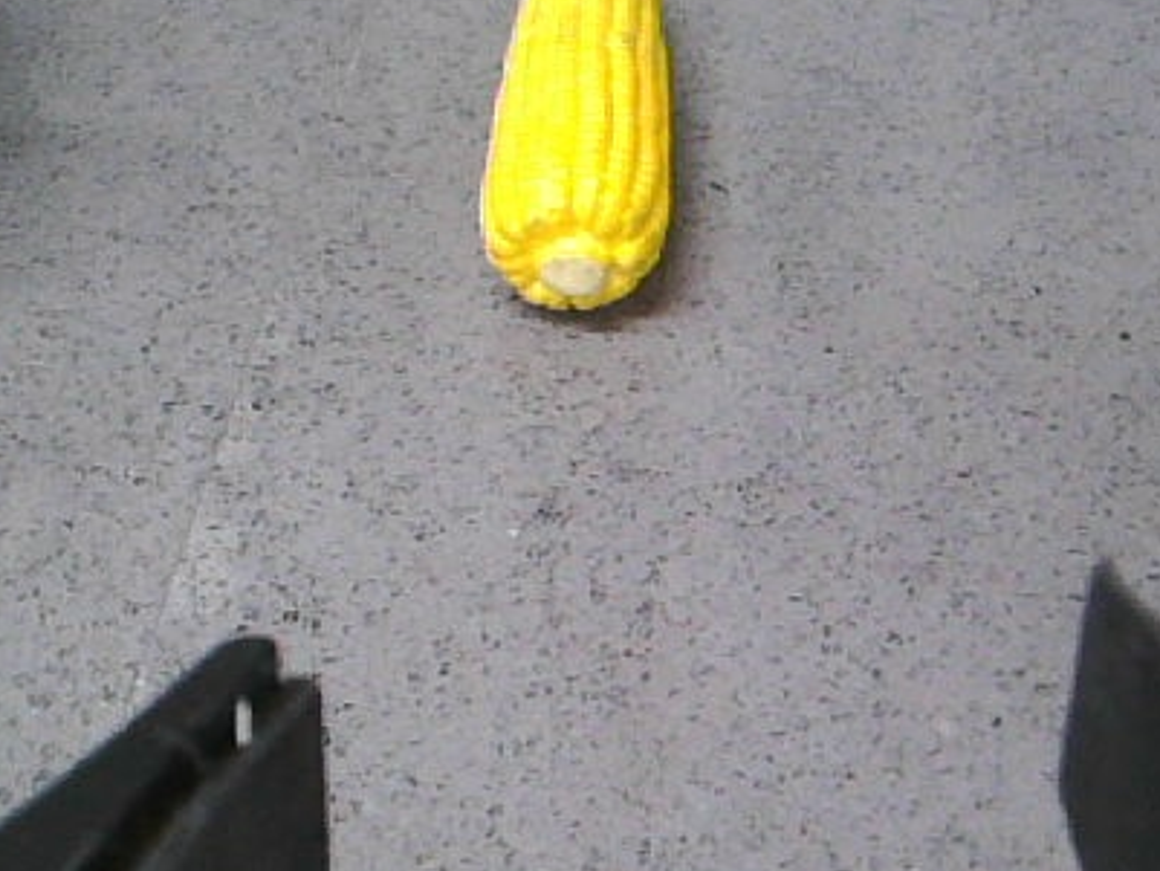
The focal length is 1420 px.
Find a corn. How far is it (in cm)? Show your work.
Position in the image: (574, 183)
Endpoints: (496, 109), (669, 109)
Apparent span = 669 - 496 = 173 px
True span ≈ 4.9 cm
Depth = focal length × true span / apparent span = 1420 × 4.9 / 173 = 40.2 cm
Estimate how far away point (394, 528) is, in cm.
34.3
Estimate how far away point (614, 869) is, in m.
0.28
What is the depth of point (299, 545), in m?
0.34
